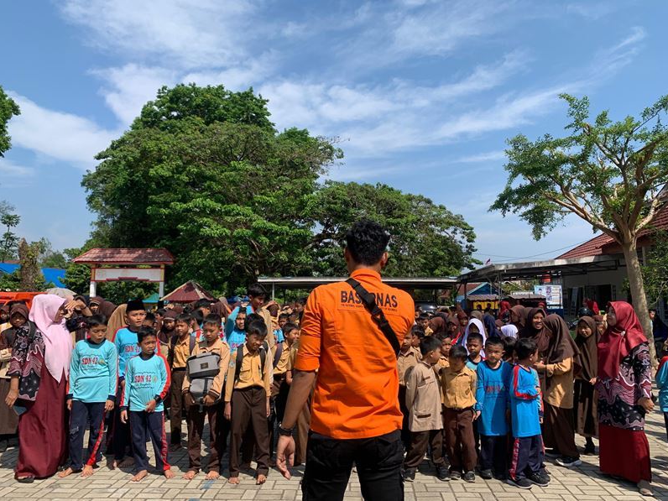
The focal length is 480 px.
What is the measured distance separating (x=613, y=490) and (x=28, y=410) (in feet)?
18.7

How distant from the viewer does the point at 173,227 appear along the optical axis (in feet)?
75.4

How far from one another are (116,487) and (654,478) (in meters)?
5.26

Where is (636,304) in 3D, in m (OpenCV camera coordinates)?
(6.63, 1.18, 10.52)

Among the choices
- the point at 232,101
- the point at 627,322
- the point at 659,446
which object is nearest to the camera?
the point at 627,322

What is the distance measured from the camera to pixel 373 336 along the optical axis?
229 centimetres

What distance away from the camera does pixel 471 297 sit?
2459cm

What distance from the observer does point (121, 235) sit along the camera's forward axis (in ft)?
85.8

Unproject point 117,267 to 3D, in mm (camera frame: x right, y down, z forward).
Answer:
(-9624, 747, 21374)

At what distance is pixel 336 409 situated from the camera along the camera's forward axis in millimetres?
2250

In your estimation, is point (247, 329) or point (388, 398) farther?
point (247, 329)

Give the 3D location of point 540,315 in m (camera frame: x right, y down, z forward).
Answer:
(2.51, 0.80, 5.83)

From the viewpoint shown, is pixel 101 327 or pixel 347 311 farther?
pixel 101 327

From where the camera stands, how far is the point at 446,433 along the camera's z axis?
490 cm

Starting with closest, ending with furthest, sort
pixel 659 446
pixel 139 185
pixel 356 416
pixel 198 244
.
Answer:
1. pixel 356 416
2. pixel 659 446
3. pixel 198 244
4. pixel 139 185

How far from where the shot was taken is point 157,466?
493 cm

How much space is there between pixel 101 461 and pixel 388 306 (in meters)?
4.59

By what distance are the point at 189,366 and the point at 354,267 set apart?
10.1ft

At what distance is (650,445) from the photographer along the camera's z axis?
5918 mm

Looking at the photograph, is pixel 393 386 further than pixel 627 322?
No

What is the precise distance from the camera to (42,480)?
470 cm

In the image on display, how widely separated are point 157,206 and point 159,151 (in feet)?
7.88

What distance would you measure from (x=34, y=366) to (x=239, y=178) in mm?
14945
